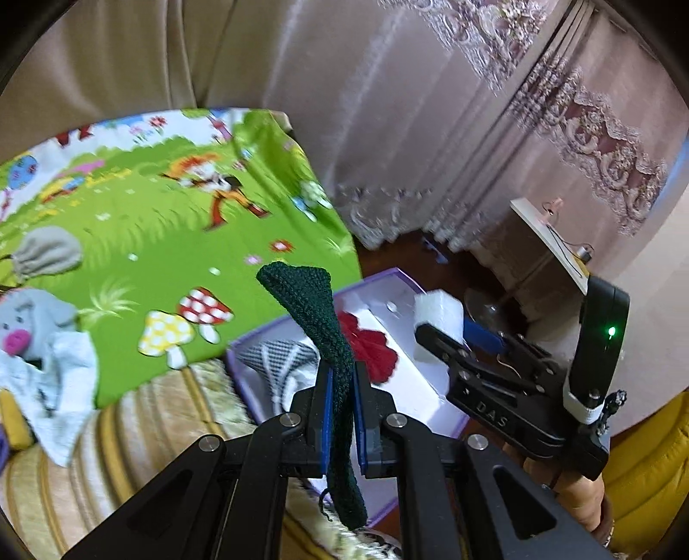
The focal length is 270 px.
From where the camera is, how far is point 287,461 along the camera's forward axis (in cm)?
6.3

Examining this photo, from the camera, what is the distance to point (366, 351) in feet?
1.29

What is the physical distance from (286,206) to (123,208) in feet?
0.92

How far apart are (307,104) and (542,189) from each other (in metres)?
1.50

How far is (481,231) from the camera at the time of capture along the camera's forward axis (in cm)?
157.3

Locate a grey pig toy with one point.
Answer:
(30, 319)

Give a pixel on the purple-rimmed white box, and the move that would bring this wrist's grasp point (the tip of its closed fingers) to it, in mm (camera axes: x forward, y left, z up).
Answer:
[390, 280], offset (304, -85, 63)

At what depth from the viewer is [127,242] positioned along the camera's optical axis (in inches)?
10.68

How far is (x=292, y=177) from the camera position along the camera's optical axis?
433 millimetres

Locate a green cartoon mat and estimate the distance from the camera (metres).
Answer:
(151, 241), 0.288 metres

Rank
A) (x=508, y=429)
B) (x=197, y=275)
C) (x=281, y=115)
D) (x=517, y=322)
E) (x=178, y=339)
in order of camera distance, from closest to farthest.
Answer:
1. (x=508, y=429)
2. (x=178, y=339)
3. (x=197, y=275)
4. (x=281, y=115)
5. (x=517, y=322)

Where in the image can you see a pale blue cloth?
(52, 375)

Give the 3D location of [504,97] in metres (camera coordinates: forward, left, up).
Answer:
(0.894, -0.872, 1.062)

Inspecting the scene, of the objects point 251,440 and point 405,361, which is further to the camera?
point 405,361

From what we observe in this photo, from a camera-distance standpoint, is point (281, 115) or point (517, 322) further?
point (517, 322)

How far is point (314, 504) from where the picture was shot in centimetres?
15.2

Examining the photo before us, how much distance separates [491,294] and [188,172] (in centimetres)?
183.6

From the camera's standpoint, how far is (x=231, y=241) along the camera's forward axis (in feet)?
1.12

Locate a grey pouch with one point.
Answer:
[48, 254]

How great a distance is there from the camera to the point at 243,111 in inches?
19.30

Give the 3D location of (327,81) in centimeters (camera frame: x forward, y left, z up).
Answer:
(51.5, 3.0, 55.4)

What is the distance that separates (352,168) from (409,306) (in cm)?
62.4

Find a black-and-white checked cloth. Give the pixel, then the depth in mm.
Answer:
[276, 358], 290 mm
